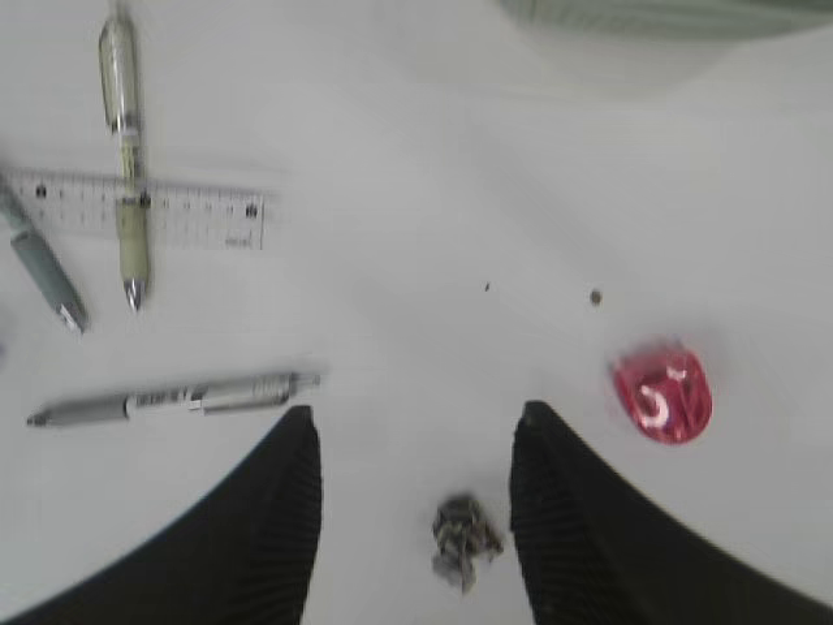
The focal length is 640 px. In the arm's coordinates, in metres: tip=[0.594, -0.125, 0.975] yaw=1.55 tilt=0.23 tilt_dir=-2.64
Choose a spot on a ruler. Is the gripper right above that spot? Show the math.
Ruler: at (212, 218)
Spot straight below the gripper: (451, 254)
Error right in the picture ≈ -0.113 m
Error up in the picture ≈ 0.016 m
Picture right, in the arm's axes = (cos(yaw), sin(yaw)) = (cos(1.55), sin(1.55)) = (0.021, 1.000)
Picture up, in the arm's axes = (-sin(yaw), cos(yaw)) = (-1.000, 0.021)
Move = error right · picture right + error up · picture up = -0.113 · (0.021, 1.000) + 0.016 · (-1.000, 0.021) = (-0.018, -0.113) m
Target = tip + move = (0.594, -0.125) + (-0.018, -0.113) = (0.576, -0.238) m
Length of the move = √((-0.018)² + (-0.113)²) = 0.114 m
Lined up (within 0.02 m)? 0.114 ≥ 0.02, so no
